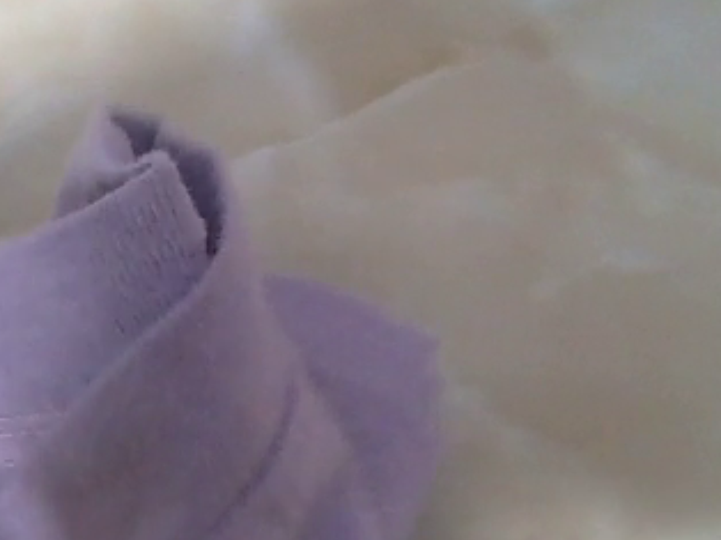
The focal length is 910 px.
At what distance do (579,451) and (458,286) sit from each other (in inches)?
1.17

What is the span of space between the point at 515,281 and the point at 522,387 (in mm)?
16

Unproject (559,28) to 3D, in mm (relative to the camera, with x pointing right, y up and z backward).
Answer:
(28, 35, -138)

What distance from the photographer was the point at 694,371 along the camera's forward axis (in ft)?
0.43

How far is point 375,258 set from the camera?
14.1cm

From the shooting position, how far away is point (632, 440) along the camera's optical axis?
13.1 centimetres

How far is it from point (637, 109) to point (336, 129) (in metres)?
0.04

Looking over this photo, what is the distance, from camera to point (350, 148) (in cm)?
14.3

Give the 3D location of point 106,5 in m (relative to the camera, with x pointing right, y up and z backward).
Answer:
(-0.043, 0.045, -0.153)

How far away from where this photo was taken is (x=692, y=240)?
13.2 centimetres

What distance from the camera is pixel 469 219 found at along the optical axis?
13.8 centimetres

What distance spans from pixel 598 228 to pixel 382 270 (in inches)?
1.24

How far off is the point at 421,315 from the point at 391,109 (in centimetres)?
3.2

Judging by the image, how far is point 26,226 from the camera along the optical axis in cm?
15.3

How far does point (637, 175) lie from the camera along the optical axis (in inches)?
5.29

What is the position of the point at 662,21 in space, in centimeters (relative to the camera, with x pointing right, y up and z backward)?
(4.2, 3.5, -13.6)

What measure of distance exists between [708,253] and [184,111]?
82 mm

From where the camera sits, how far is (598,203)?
0.443 feet

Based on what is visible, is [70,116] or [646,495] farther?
[70,116]
